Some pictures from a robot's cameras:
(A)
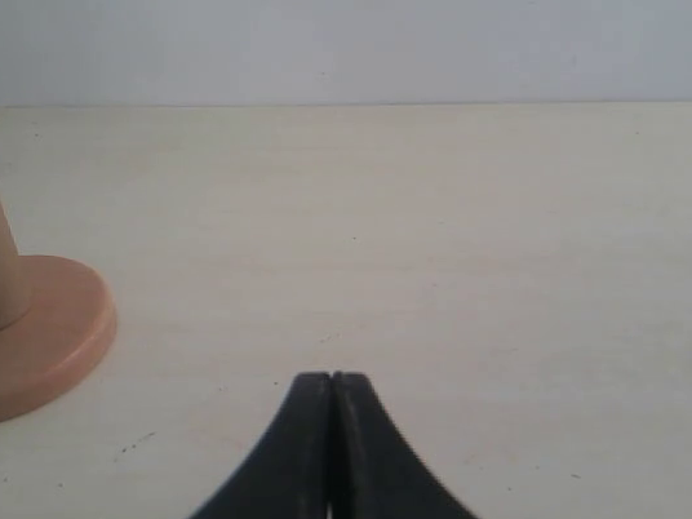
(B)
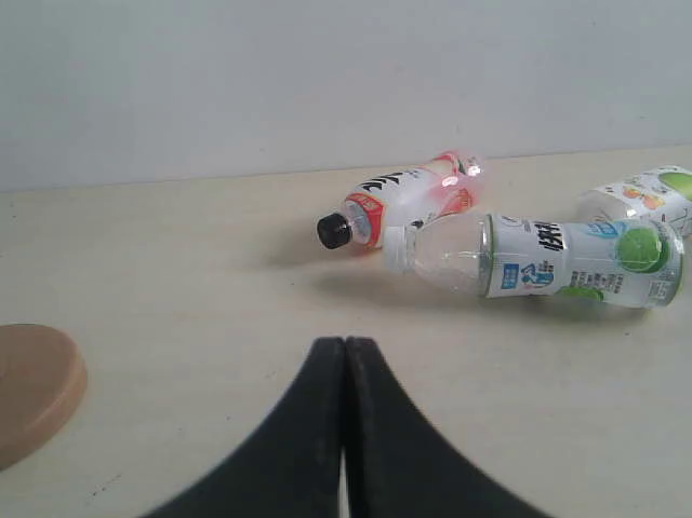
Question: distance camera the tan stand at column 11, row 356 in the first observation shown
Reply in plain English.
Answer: 34.3 cm.

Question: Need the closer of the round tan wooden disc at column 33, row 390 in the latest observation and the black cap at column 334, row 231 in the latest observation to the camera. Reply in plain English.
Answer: The round tan wooden disc is the nearer one.

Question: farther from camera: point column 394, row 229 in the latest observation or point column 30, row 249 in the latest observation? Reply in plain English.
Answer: Point column 30, row 249 in the latest observation, by depth.

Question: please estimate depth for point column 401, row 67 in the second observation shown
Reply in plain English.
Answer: That's 63.6 cm.

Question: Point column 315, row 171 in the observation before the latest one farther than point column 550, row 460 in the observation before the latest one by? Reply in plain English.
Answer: 23.7 cm behind.

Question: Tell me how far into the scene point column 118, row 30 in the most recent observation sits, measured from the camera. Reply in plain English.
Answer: 57.6 cm from the camera.

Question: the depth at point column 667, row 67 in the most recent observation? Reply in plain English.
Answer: The depth is 67.5 cm.

